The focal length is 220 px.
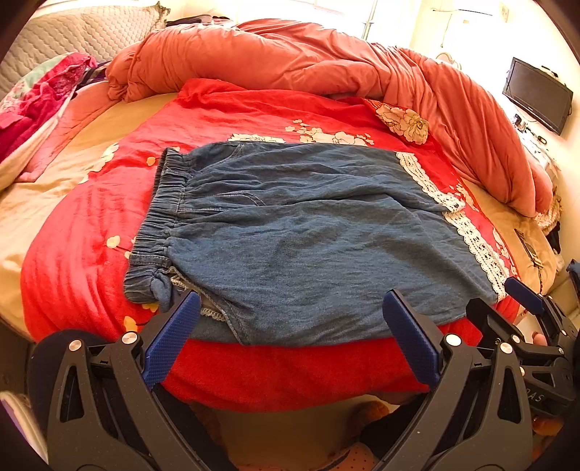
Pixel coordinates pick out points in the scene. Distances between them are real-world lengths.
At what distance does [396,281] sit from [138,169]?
38.4cm

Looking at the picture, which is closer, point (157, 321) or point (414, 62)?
point (157, 321)

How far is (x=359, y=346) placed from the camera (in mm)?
177

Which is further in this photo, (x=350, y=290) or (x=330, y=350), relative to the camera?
(x=350, y=290)

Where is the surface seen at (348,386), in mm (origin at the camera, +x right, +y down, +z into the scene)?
(58, 152, 176)

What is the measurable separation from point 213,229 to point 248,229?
35 mm

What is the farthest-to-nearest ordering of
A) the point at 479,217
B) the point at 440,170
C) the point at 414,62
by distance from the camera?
the point at 414,62 > the point at 440,170 > the point at 479,217

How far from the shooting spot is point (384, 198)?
11.42 inches

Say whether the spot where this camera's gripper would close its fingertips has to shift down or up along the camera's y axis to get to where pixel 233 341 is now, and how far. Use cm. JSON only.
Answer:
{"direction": "down", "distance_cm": 4.6}

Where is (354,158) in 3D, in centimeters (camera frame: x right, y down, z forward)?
(12.5, -14.0, 39.9)

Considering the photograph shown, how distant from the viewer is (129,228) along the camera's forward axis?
0.656 ft

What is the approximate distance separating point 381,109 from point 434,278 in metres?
0.517

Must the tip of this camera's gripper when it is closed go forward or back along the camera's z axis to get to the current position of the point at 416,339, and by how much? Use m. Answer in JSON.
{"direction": "back", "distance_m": 0.057}

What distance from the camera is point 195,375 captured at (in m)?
0.143

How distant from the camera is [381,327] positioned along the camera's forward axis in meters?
0.174

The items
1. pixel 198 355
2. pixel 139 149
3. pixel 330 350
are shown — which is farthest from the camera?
pixel 139 149

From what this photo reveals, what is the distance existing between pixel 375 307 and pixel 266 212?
15.0 cm

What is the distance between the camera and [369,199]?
288 mm

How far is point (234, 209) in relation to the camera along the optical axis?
23.1 cm

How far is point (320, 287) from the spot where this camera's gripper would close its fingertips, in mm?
68

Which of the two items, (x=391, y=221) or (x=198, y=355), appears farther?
(x=391, y=221)

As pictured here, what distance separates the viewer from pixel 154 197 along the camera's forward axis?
0.712 feet

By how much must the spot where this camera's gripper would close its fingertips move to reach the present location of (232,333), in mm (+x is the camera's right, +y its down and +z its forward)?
(-42, 40, 18)

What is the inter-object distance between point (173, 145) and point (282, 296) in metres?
0.322

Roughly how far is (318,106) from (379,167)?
0.286 metres

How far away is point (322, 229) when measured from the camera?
237 millimetres

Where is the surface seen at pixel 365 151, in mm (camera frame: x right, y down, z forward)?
(157, -165, 422)
